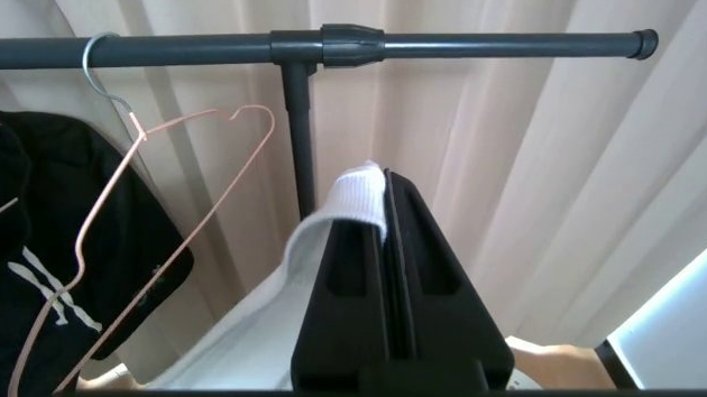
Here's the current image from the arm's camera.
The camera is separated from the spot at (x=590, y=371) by 134.6 cm.
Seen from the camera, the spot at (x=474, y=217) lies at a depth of 85.3 cm.
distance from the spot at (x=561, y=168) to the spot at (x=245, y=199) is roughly 64.9 cm
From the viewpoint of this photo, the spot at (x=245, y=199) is 74.6 cm away.
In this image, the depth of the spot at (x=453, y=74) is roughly 58.5 cm.
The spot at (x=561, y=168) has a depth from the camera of 75.5 cm.
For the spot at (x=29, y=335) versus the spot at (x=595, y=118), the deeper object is the spot at (x=595, y=118).
